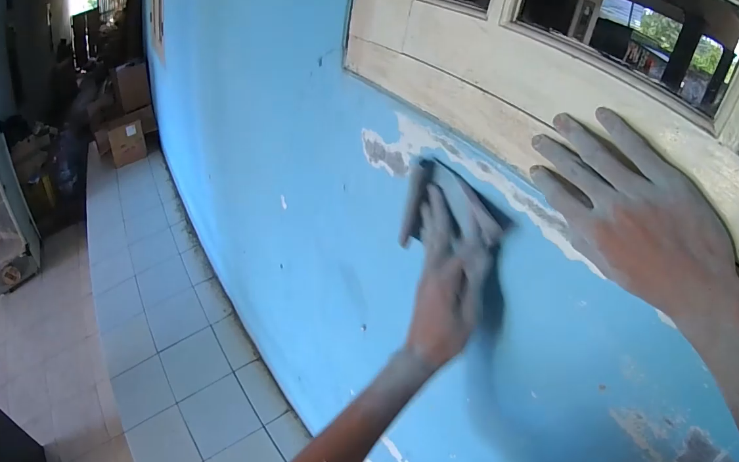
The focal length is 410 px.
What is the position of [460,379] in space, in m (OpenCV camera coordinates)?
(0.110, 0.183, 0.467)

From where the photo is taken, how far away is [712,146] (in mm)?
170

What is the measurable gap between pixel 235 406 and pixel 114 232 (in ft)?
5.83

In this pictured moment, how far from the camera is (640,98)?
0.666 ft

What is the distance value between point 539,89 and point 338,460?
0.35 metres

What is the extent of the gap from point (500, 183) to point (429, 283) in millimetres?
109

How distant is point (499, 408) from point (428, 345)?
0.15 metres

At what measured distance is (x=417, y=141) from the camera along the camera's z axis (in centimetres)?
40.2

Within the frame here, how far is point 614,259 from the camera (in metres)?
0.21

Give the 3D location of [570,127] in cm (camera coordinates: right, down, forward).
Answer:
(12.9, -7.4, 24.1)

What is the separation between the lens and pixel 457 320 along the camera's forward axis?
13.59 inches

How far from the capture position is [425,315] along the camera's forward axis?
35.9cm

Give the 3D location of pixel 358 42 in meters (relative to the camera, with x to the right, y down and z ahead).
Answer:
(-0.021, -0.221, 0.439)

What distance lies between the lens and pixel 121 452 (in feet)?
5.19

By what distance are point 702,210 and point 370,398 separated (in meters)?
0.31

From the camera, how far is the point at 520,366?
1.202ft

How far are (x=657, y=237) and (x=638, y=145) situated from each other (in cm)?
5.8

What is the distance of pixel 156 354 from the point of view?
1.72 m
